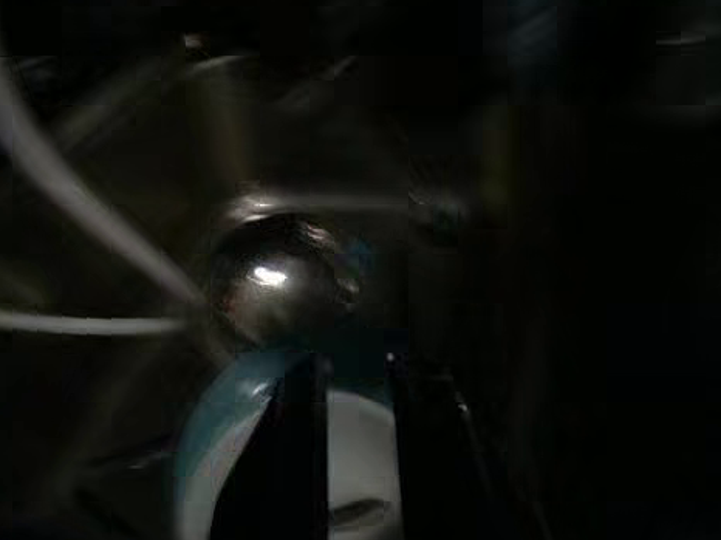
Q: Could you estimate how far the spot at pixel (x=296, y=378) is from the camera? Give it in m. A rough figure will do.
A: The spot at pixel (x=296, y=378) sits about 0.10m away.
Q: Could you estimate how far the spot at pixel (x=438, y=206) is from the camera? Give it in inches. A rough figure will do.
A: I'd estimate 23in.
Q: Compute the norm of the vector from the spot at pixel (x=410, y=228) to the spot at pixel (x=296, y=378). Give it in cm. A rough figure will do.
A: About 50cm apart.
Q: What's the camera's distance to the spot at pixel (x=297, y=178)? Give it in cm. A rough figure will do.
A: The depth is 62cm.
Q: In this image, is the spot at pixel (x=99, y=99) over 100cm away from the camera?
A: no
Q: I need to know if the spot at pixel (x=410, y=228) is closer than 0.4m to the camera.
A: no
